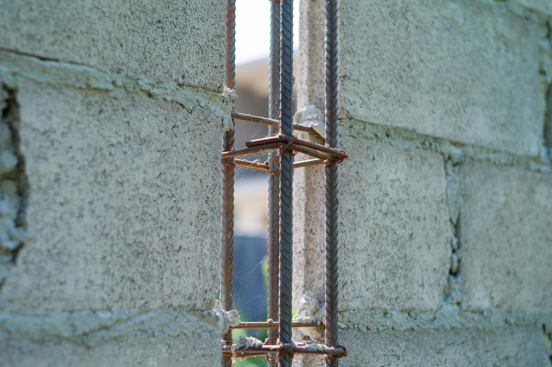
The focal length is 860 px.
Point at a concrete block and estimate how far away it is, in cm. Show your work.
Pixel: (439, 349)
Endpoints: (293, 360), (543, 347)
Apparent size = √((543 - 293)² + (360 - 347)²) = 250 px
True size ≈ 29.0 cm
Distance = focal length × true size / apparent size = 860 × 29.0 / 250 = 99.8 cm
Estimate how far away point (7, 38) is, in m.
0.729
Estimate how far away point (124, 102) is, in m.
0.782
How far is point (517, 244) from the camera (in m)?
1.103
